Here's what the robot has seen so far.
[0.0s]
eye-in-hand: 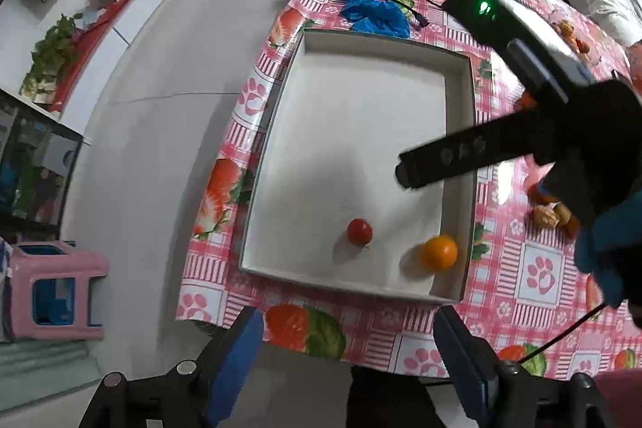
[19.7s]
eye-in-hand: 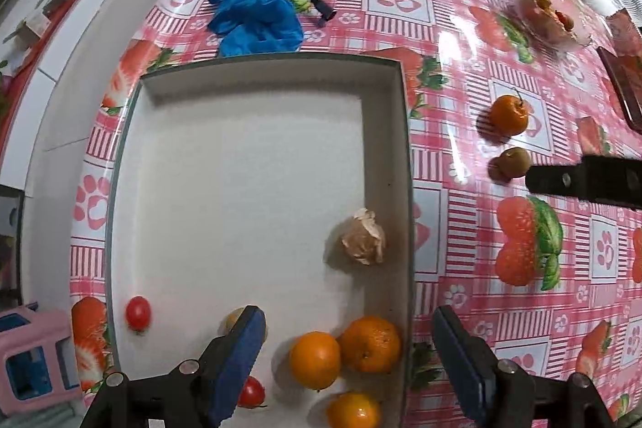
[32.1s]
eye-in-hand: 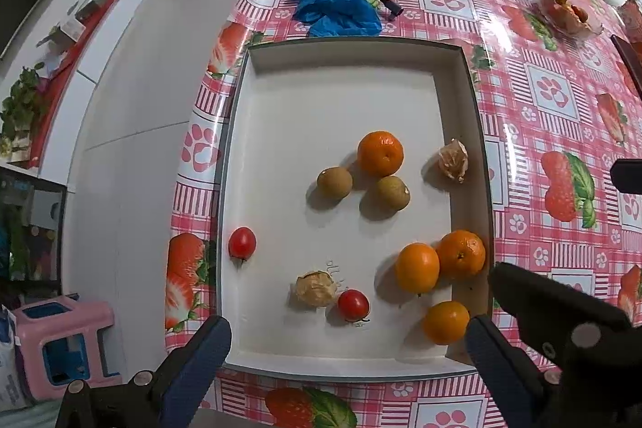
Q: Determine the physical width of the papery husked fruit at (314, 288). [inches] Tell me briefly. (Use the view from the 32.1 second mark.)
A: The width of the papery husked fruit at (314, 288) is 1.2 inches.
